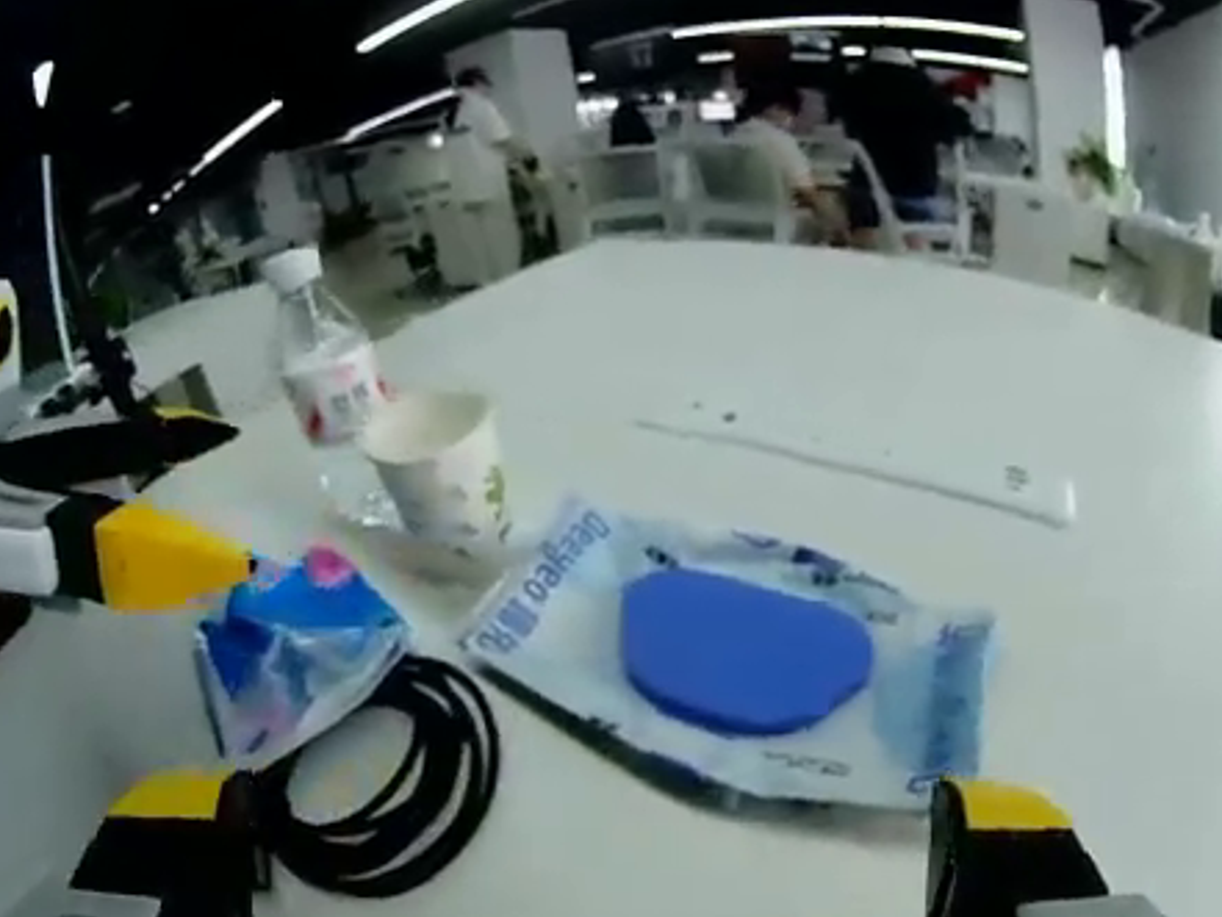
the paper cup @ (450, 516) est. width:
5.5 cm
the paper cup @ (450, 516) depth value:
27.4 cm
